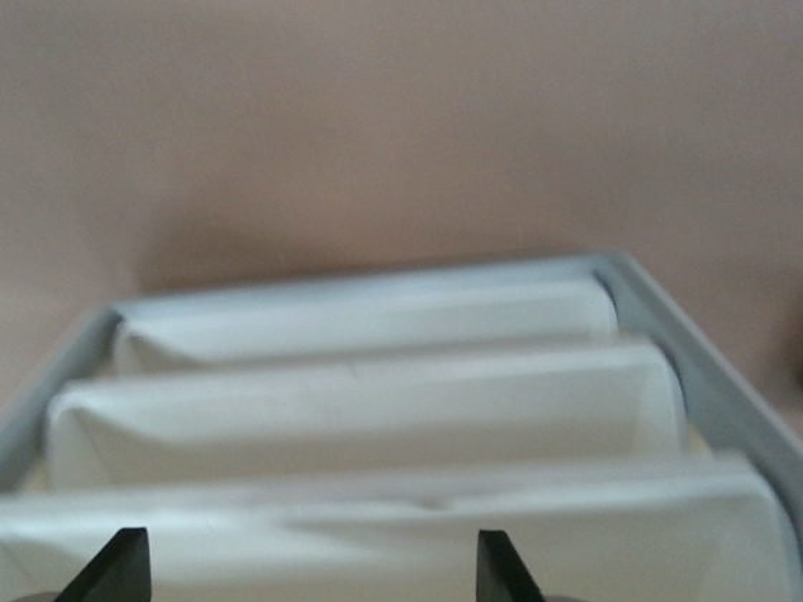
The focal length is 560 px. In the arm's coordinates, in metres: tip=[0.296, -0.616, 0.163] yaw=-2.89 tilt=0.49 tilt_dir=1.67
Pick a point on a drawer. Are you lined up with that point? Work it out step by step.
Drawer: pixel (357, 539)
Going straight down, the gripper lands at: (319, 524)
Error right in the image ≈ 0.012 m
Error up in the image ≈ -0.007 m
Image right, in the arm's axes = (cos(yaw), sin(yaw)) = (cos(-2.89), sin(-2.89)) = (-0.969, -0.249)
Image up, in the arm's axes = (-sin(yaw), cos(yaw)) = (0.249, -0.969)
Move = error right · image right + error up · image up = 0.012 · (-0.969, -0.249) + (-0.007) · (0.249, -0.969) = (-0.013, 0.004) m
New position = tip + move = (0.296, -0.616) + (-0.013, 0.004) = (0.283, -0.612) m
Distance to move = √((-0.013)² + 0.004²) = 0.014 m
Lined up (within 0.02 m)? 0.014 < 0.02, so yes
